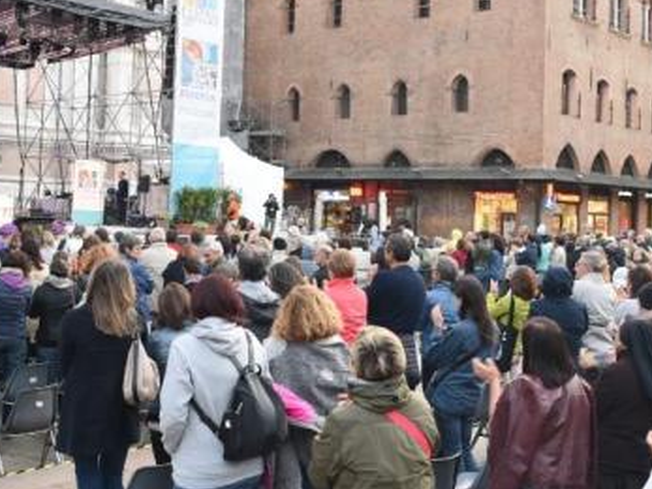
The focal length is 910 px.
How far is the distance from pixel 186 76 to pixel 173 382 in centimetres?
2115

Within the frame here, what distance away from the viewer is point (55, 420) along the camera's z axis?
7829 millimetres

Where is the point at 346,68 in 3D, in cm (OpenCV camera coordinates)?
(78, -656, 3347)

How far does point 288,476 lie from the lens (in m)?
4.36

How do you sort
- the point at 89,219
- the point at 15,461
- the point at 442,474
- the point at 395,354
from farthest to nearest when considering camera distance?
the point at 89,219 → the point at 15,461 → the point at 442,474 → the point at 395,354

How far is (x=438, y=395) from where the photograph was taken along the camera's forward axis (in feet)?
19.1

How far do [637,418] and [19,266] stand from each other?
5560 millimetres

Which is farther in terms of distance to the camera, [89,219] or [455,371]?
[89,219]

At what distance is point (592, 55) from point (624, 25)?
310 cm

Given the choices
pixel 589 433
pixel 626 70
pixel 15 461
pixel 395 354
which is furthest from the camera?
pixel 626 70

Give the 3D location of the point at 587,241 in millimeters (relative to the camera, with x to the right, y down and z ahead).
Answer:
(5571, -66, 19136)

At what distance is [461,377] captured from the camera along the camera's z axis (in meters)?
5.77

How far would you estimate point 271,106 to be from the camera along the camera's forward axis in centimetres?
3563

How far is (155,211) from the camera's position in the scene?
24733mm

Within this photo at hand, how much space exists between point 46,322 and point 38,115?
23.2 m

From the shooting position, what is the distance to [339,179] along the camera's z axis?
33.3 m

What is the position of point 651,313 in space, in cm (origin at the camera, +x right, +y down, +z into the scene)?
(173, 36, 479)

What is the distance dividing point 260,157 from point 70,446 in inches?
1230

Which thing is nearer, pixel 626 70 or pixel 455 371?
pixel 455 371

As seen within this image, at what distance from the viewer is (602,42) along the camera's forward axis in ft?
103

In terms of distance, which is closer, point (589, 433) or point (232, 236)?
point (589, 433)

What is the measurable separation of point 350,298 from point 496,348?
113cm

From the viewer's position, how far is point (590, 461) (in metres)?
4.10
